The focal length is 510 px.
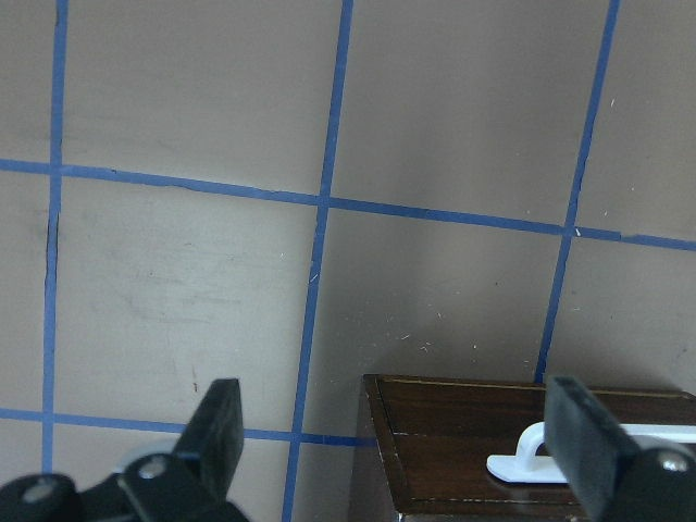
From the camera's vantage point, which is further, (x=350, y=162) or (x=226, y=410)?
(x=350, y=162)

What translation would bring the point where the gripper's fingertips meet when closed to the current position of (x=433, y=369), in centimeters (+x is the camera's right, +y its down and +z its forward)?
(6.5, 7.1, 34.9)

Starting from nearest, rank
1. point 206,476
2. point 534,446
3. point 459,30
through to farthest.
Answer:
1. point 206,476
2. point 534,446
3. point 459,30

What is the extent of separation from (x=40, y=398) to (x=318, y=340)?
0.27 meters

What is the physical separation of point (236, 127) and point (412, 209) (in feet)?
0.58

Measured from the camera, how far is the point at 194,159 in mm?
457

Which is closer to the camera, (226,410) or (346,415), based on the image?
(226,410)

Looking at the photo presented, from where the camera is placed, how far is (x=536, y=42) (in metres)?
0.46

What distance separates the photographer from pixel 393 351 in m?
0.50

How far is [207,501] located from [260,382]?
0.43 metres

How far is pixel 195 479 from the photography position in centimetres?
10.1

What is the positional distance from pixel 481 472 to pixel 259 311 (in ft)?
0.80

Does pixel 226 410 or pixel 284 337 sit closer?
pixel 226 410

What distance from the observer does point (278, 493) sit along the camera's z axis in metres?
0.52

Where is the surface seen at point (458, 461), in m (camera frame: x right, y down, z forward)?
(0.073, 0.145, 0.364)

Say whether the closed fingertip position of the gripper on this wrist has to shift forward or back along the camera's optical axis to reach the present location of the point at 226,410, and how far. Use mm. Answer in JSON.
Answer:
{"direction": "back", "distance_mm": 30}

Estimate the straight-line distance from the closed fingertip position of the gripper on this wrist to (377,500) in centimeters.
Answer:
24.4

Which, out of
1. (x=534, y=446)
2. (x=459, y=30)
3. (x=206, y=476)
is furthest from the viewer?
(x=459, y=30)

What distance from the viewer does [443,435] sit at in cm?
39.8

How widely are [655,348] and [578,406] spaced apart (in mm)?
479

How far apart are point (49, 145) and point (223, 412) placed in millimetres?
421

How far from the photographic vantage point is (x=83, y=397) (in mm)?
485

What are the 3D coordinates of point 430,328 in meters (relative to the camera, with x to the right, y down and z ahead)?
(0.072, 0.068, 0.501)

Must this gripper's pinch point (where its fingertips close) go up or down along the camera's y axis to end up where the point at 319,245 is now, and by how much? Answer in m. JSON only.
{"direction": "up", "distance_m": 0.052}

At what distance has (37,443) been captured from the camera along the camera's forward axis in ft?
1.60

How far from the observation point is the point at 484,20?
457 millimetres

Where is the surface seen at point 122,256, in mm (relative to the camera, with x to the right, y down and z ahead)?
(-215, -3, 466)
